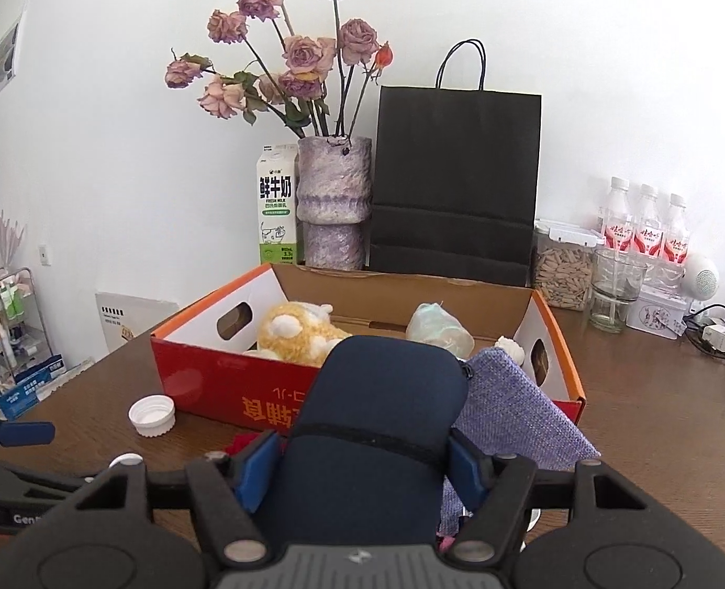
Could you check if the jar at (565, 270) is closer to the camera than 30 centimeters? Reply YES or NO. NO
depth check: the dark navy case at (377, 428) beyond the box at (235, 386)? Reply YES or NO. NO
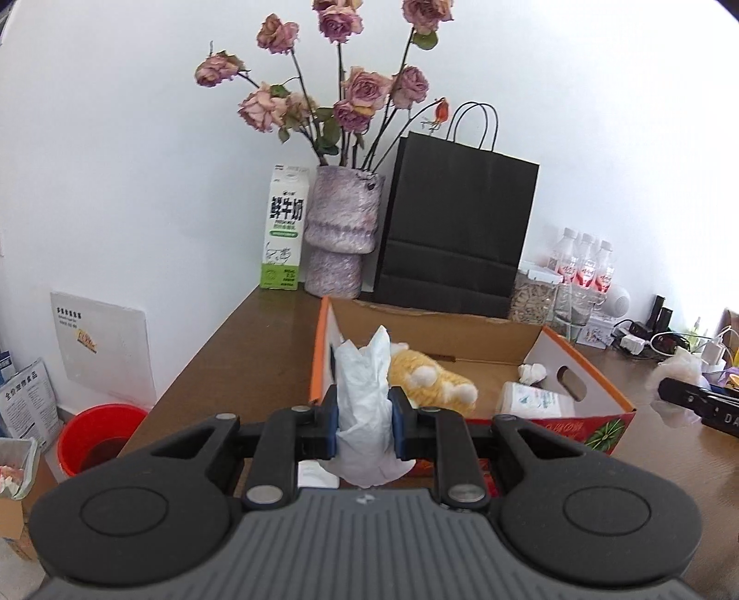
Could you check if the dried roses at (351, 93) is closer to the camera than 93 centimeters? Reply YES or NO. YES
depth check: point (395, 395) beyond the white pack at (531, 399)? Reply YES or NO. NO
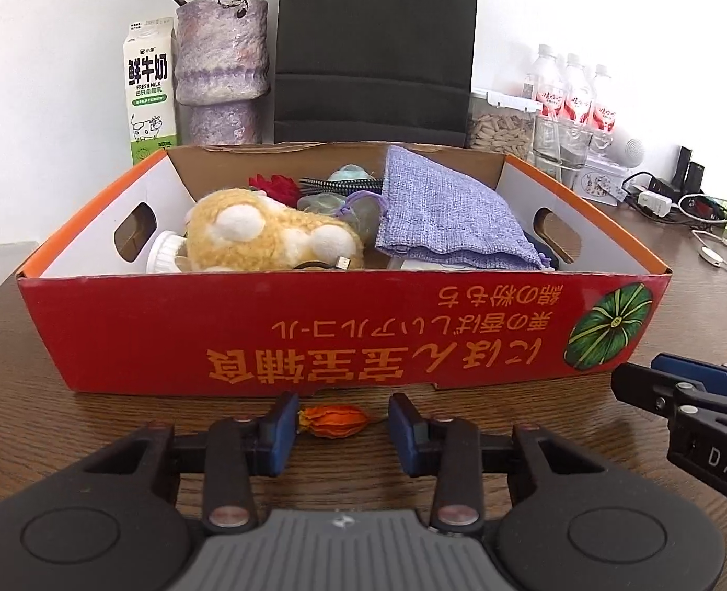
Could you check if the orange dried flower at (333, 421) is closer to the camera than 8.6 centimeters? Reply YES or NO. NO
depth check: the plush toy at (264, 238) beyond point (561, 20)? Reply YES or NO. NO
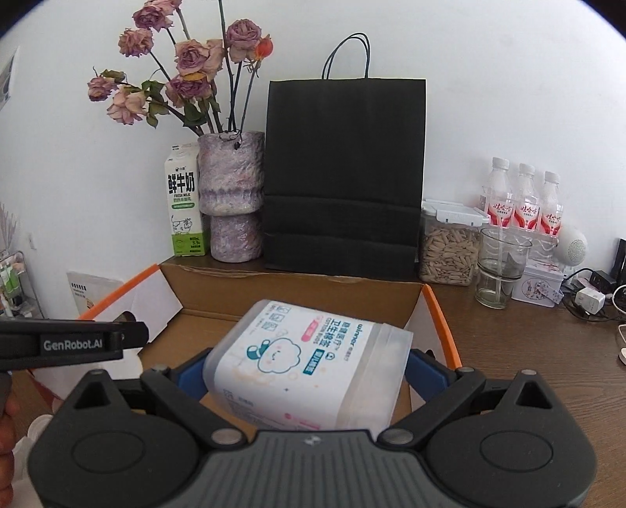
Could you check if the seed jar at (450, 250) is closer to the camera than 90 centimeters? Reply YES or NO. YES
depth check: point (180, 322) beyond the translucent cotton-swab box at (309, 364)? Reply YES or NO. YES
